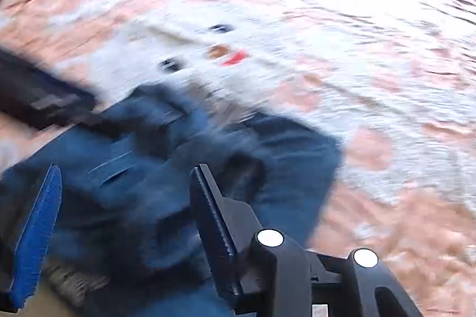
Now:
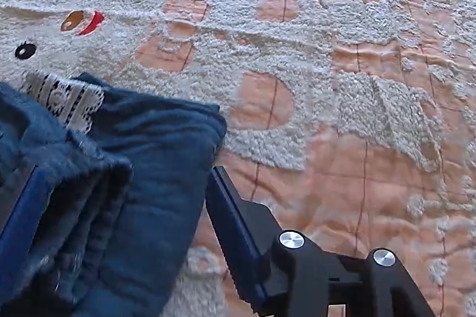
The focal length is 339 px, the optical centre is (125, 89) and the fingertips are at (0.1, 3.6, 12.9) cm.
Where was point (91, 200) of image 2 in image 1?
[241, 189]
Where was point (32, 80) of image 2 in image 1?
[191, 86]
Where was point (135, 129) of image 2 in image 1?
[273, 143]
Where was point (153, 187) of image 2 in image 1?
[285, 190]
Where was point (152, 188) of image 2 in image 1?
[285, 191]
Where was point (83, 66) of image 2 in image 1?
[227, 90]
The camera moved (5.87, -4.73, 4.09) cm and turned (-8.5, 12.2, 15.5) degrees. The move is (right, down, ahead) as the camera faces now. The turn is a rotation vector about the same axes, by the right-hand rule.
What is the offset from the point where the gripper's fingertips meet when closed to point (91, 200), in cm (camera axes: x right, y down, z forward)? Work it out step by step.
In image 1: (241, 189)
Lens distortion: noticeable, but triangulation still works here
Corrected for the turn = (241, 189) rotated by (8.5, -12.2, -15.5) degrees = (178, 111)
Disparity in y = 111 - 200 = -89 px
Pixels from centre = 111 - 89 = 22 px
Depth = (focal length * move down - pixels from centre * move ahead) / disparity = (339 * (-4.73) - 22 * 4.09) / (-89) = (-1603.47 - 89.98) / (-89) = -1693.45 / (-89) = 19.0 cm
Right of the camera ~ -2.0 cm
Down from the camera ~ 6.5 cm
Offset = (right, down, depth) - fingertips = (-2.0, 6.5, 19.0) - (0.1, 3.6, 12.9) = (-2.1, 2.9, 6.1) cm
Between the fingers? no
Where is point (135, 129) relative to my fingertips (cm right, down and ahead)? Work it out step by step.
In image 1: (273, 143)
Lens distortion: noticeable, but triangulation still works here
Corrected for the turn = (273, 143) rotated by (8.5, -12.2, -15.5) degrees = (195, 62)
Disparity in y = 62 - 129 = -67 px
Pixels from centre = 62 - 89 = -27 px
Depth = (focal length * move down - pixels from centre * move ahead) / disparity = (339 * (-4.73) - (-27) * 4.09) / (-67) = (-1603.47 - (-110.43)) / (-67) = -1493.04 / (-67) = 22.3 cm
Right of the camera = (x - centre x) * depth / focal length = (135 - 125) * 22.3 / 339 = 0.7 cm
Down from the camera = (y - centre y) * depth / focal length = (129 - 89) * 22.3 / 339 = 2.6 cm
Offset = (right, down, depth) - fingertips = (0.7, 2.6, 22.3) - (0.1, 3.6, 12.9) = (0.6, -1.0, 9.4) cm
Between the fingers? no
